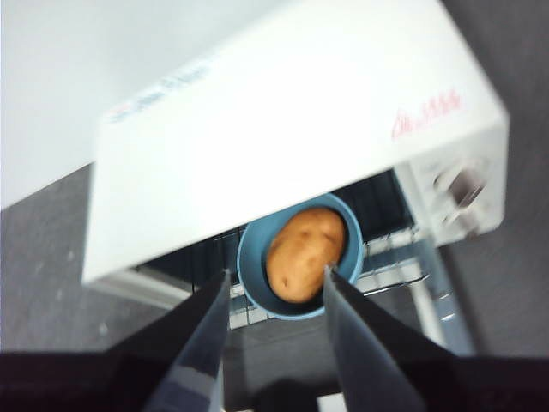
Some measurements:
How far should the hand move laterally to line up with the potato at (306,254)? A rough figure will do.
Right by 2 centimetres

Looking down the gripper's axis, how far ahead of the tips is the potato at (306,254)? A rough figure will do.
About 18 centimetres

